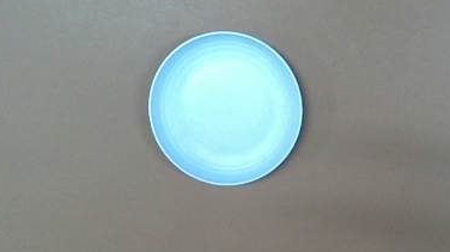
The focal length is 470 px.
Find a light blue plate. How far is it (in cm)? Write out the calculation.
Location: (225, 96)
Edges: (226, 31), (226, 184)
Size in the image = 184 − 31 = 153 px
True size ≈ 19.9 cm
Depth = focal length × true size / size in the image = 470 × 19.9 / 153 = 61.1 cm
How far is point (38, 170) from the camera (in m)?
0.647
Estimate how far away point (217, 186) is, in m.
0.649
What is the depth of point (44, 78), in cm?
61.9
